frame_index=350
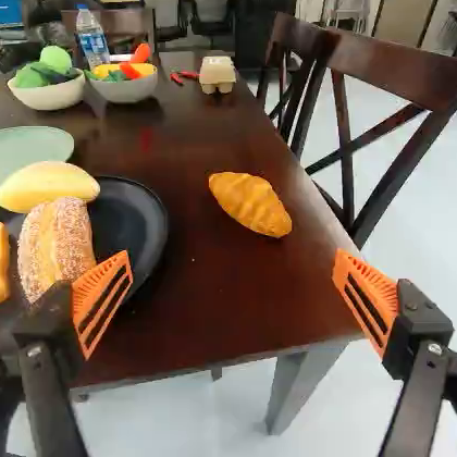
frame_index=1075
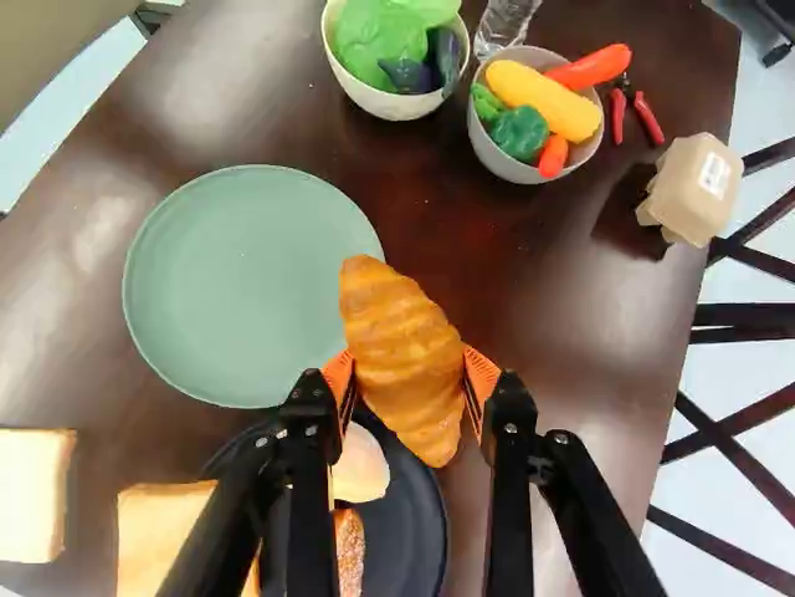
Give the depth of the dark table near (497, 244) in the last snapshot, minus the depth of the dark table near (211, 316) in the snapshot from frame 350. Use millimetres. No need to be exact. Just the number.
132
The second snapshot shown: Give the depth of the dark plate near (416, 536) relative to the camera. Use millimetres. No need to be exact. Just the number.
303
